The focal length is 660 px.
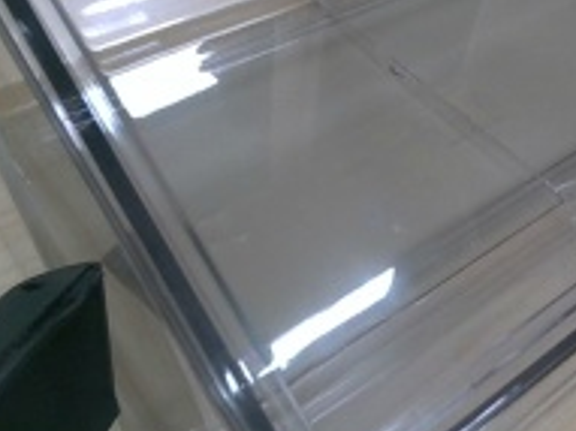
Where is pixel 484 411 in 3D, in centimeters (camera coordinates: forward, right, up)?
(7.0, 2.1, -2.1)

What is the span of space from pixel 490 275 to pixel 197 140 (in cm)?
9.4

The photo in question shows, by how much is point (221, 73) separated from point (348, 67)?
0.043 meters

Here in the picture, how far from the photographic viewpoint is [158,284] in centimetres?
6.0

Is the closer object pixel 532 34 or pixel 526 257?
pixel 526 257

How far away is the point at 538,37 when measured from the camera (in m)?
0.244

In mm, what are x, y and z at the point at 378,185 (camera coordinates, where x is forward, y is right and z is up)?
(192, 27, 9)

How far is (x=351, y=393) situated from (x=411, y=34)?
0.466ft

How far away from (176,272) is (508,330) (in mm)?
126

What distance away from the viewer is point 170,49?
0.228 meters

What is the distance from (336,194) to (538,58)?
10.2 cm

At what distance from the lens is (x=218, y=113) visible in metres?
0.209

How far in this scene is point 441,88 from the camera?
22.1cm

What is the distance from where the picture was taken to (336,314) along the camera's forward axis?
16.5 cm

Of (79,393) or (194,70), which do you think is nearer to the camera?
(79,393)

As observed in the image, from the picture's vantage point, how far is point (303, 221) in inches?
7.20

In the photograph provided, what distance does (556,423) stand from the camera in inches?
5.92

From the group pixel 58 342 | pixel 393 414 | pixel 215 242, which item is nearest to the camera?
pixel 58 342

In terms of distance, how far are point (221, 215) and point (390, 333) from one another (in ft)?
0.186

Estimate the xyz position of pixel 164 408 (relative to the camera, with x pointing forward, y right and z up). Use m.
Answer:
(0.146, -0.028, -0.044)

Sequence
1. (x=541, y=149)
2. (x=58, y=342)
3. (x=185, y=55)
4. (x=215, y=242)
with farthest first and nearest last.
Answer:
(x=185, y=55) → (x=541, y=149) → (x=215, y=242) → (x=58, y=342)

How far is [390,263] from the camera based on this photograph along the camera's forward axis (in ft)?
0.574

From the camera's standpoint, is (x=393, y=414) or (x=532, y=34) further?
(x=532, y=34)
